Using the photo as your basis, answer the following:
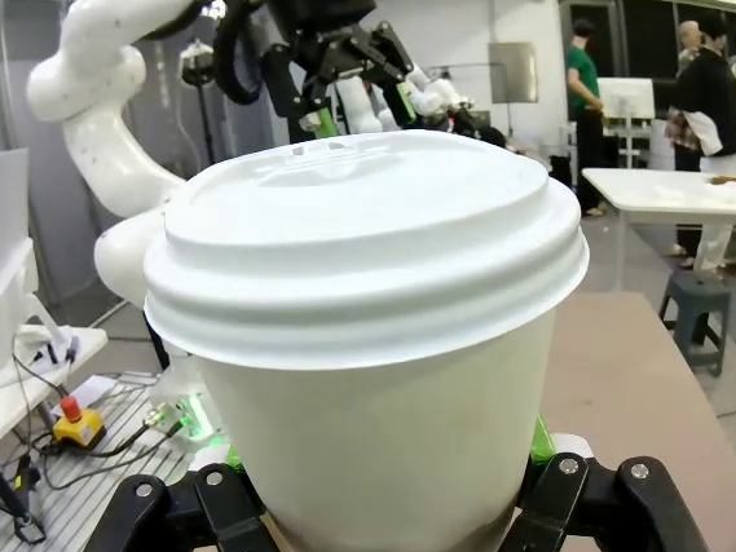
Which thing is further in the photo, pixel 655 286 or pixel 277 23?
pixel 655 286

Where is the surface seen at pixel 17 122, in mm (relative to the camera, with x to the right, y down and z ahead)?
(-2301, -1018, 2364)

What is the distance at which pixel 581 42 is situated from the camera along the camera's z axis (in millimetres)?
3514

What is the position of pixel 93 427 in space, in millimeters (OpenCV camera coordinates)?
(-513, 283, 747)

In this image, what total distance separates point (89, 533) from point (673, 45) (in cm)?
718.5

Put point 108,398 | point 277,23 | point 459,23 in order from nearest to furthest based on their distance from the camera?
point 277,23 → point 108,398 → point 459,23

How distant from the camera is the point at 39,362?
0.822 meters

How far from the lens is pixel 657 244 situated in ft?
11.305

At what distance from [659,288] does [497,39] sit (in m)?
4.152

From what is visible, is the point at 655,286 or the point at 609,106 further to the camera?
the point at 609,106

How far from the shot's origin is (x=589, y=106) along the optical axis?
3.654 metres

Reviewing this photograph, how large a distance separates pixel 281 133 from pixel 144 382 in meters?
5.418

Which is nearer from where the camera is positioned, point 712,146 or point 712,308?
point 712,308

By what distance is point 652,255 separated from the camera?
3.266m

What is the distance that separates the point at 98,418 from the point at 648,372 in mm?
933

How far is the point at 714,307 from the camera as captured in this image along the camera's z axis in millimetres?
1732

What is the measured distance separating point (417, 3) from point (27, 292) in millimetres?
6026

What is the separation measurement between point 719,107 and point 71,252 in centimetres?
445.5

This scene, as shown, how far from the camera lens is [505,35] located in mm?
5382

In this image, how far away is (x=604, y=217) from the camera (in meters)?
4.106

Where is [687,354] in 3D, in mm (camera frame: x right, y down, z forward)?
(1516, 371, 1853)

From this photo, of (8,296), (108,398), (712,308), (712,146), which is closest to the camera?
(8,296)

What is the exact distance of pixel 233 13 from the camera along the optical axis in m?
0.350
